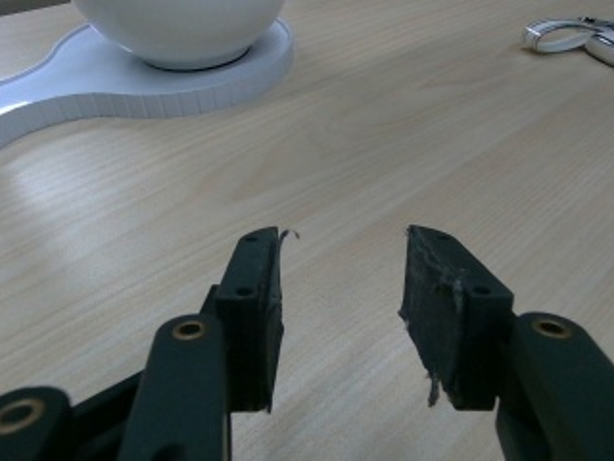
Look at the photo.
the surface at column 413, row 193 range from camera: 20 cm.
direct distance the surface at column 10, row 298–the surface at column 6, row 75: 22 cm.
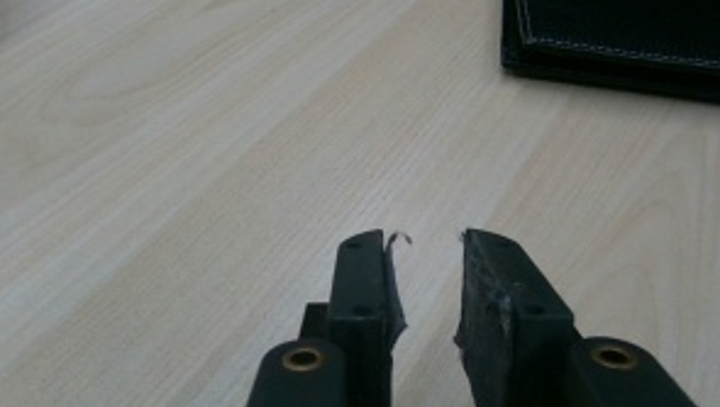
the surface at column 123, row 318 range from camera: 15 cm.
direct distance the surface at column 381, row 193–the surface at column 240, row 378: 7 cm.
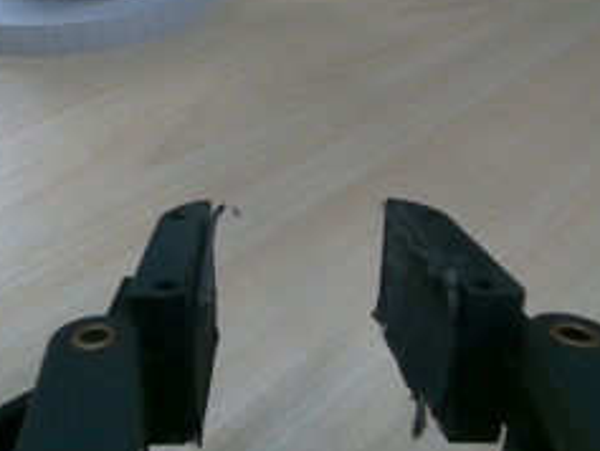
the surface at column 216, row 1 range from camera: 28 cm.
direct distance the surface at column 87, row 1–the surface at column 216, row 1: 7 cm.
